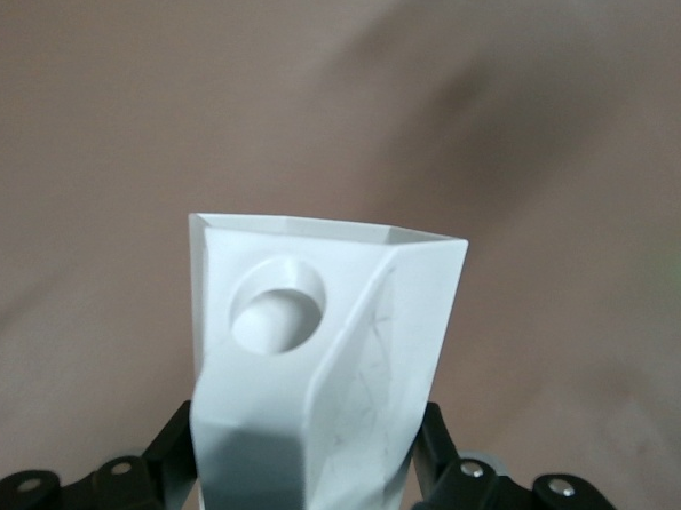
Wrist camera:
- Can you see the cup? Return a boolean.
- True
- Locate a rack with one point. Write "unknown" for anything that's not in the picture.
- unknown
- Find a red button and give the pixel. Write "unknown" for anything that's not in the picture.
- unknown
